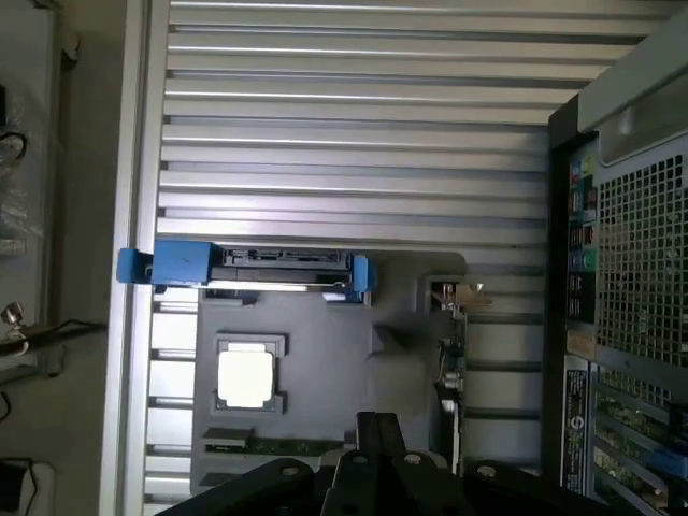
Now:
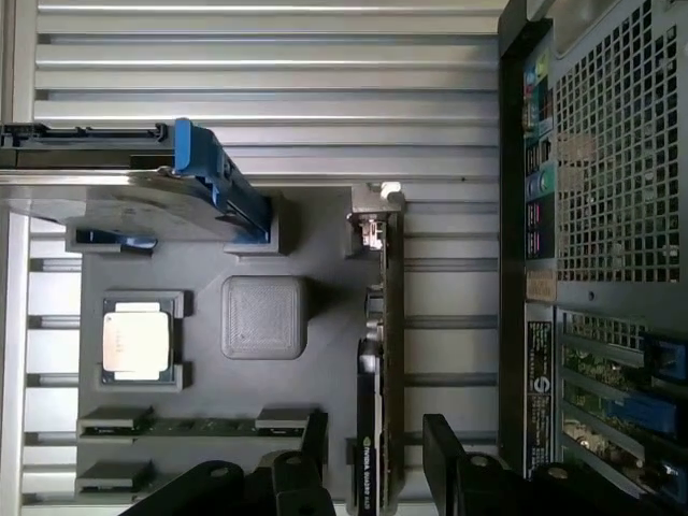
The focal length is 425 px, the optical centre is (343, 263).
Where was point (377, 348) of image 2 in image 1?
[457, 396]
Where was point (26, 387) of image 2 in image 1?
[148, 407]
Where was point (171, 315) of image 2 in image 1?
[274, 355]
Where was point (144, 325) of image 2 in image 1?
[252, 362]
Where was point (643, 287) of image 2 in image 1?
[670, 368]
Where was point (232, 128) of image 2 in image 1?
[323, 198]
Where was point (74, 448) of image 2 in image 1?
[188, 460]
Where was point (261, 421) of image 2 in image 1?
[348, 445]
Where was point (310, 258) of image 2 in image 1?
[386, 310]
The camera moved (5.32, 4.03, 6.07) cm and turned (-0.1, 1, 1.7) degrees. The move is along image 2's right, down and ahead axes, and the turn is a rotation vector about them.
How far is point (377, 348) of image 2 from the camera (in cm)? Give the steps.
In image 1: (457, 396)
Lens distortion: small
Corrected for the turn = (457, 396) rotated by (0.1, -1, -1.7) degrees = (453, 391)
Shift in x = 453 - 377 = 76 px
Pixels from centre = 453 - 343 = 110 px
Depth = (focal length × move right - pixels from centre × move ahead) / shift = (425 × 5.32 - 110 × 6.07) / 76 = (2261 - 667.7) / 76 = 1593.3 / 76 = 21.0 cm
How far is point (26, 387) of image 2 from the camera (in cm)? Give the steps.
In image 1: (148, 407)
Lens distortion: small
Corrected for the turn = (148, 407) rotated by (0.1, -1, -1.7) degrees = (143, 413)
Shift in x = 143 - 26 = 117 px
Pixels from centre = 143 - 343 = -200 px
Depth = (focal length × move right - pixels from centre × move ahead) / shift = (425 × 5.32 - (-200) × 6.07) / 117 = (2261 - (-1214)) / 117 = 3475 / 117 = 29.7 cm
